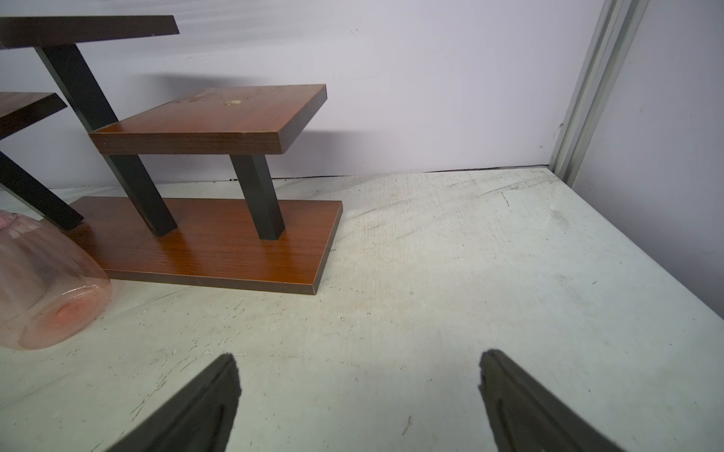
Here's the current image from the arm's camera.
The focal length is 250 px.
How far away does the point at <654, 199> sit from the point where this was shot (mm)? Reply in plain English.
The estimated depth of the point at <654, 199> from the camera is 315 millimetres.
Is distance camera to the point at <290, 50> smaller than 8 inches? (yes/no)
no
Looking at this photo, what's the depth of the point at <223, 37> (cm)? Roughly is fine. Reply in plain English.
The point at <223, 37> is at a depth of 37 centimetres.
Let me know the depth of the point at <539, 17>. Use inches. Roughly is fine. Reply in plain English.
Seen from the camera, the point at <539, 17> lies at a depth of 13 inches.
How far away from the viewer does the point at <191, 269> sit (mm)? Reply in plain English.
From where the picture was taken, the point at <191, 269> is about 291 millimetres away.
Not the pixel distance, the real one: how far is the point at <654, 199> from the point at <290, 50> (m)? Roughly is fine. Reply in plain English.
Between the point at <654, 199> and the point at <290, 50>, the distance is 0.52 metres.
